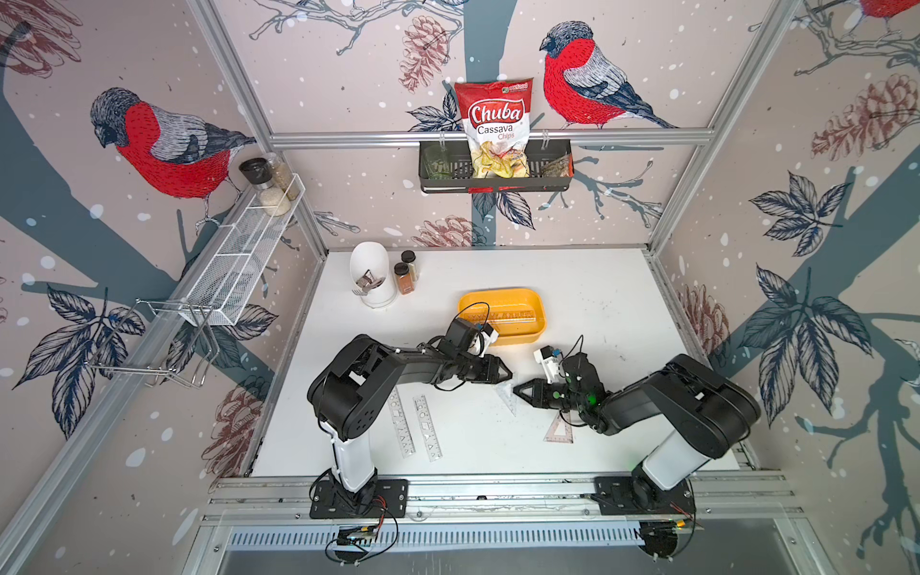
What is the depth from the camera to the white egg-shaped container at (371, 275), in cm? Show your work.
Opposite edges: (365, 242), (377, 308)
True size ≈ 20.8 cm
Apparent size = sqrt((377 - 365)^2 + (308 - 242)^2) = 67 px
Focal length ≈ 350 px
Distance = focal length * true size / apparent size = 350 * 20.8 / 67 = 108.7 cm
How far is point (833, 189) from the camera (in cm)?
64.9
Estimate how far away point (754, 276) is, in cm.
83.0
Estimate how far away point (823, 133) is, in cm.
66.5
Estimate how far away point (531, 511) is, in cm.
73.5
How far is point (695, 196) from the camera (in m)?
1.047
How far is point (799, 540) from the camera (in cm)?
69.8
